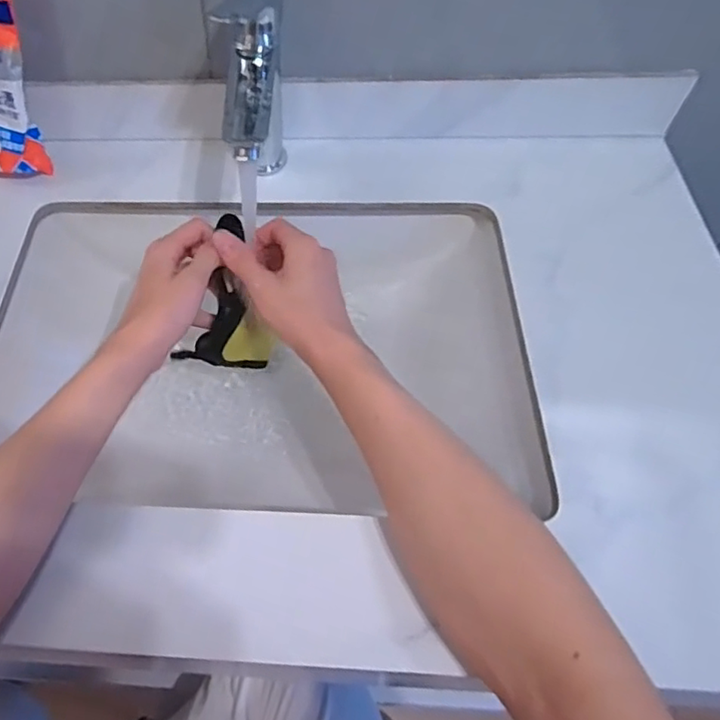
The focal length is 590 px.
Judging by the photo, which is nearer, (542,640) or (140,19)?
(542,640)

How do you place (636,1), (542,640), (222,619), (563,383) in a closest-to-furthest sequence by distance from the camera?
(542,640)
(222,619)
(563,383)
(636,1)

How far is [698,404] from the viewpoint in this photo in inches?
19.14

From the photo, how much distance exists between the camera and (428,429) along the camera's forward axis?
38.8cm

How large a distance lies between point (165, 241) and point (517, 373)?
0.30m

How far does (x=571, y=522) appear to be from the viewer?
42.7 cm

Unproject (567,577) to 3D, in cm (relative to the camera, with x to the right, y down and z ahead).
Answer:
(10.6, 11.7, 34.2)

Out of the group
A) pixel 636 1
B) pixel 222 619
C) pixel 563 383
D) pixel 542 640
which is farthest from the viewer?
pixel 636 1

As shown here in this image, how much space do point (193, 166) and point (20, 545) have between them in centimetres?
39.8

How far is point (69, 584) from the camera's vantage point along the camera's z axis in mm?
358

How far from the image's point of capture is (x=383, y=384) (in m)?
0.41

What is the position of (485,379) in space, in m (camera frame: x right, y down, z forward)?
(0.101, 0.017, 0.531)

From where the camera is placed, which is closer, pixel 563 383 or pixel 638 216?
pixel 563 383

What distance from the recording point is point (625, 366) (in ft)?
1.64

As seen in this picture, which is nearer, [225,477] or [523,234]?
[225,477]

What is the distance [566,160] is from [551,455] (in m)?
0.31

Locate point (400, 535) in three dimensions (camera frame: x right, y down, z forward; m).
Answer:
(0.021, 0.109, 0.377)

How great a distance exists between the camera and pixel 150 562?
1.238 ft

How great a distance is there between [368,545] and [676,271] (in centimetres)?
35.2

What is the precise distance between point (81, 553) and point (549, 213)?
0.49 m

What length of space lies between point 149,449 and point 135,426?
0.03 metres

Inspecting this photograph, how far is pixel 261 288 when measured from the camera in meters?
0.45

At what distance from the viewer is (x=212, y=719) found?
58.1 cm
